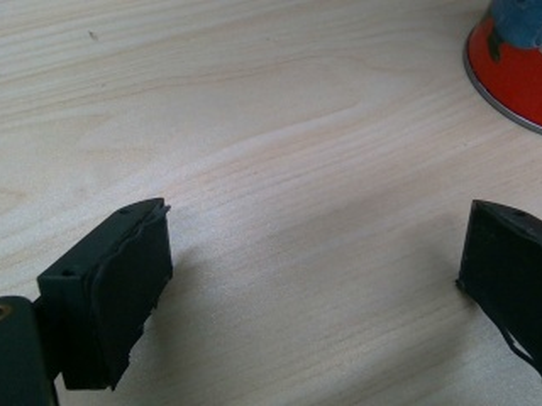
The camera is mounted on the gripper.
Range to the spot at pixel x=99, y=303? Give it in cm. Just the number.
6.0

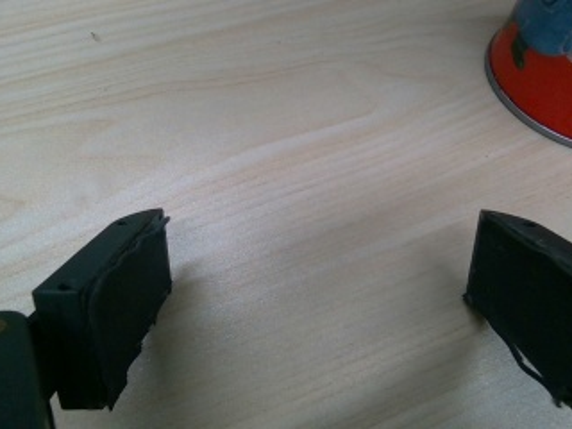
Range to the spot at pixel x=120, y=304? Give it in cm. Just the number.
6.7

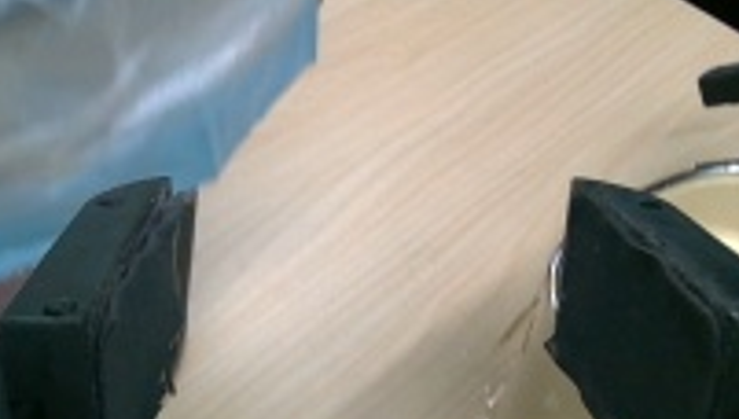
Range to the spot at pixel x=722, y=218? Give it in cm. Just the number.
33.7

